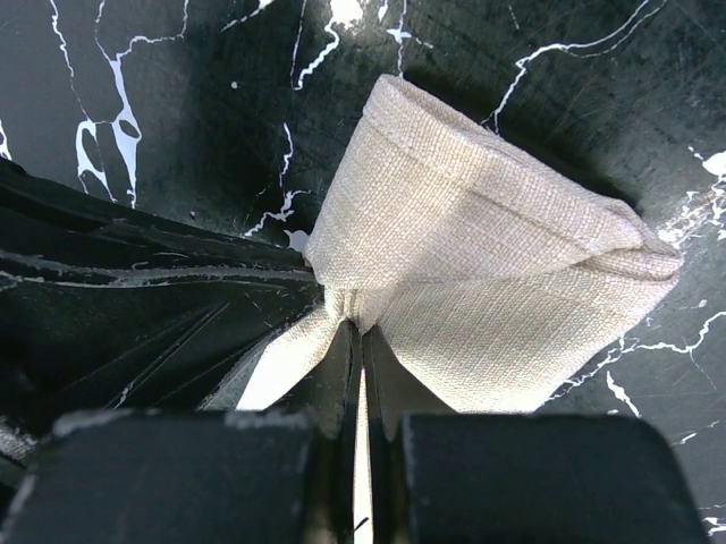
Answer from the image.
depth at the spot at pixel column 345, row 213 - 11.9 cm
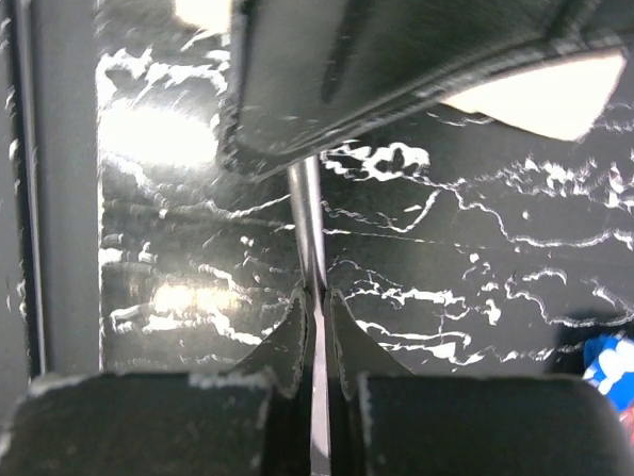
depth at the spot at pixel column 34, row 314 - 27.2 cm
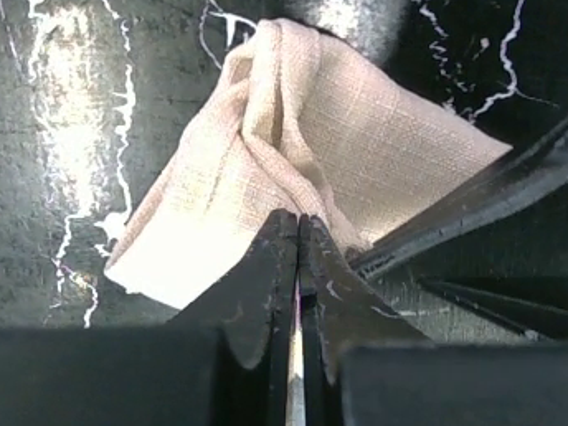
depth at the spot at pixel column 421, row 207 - 17.7 cm
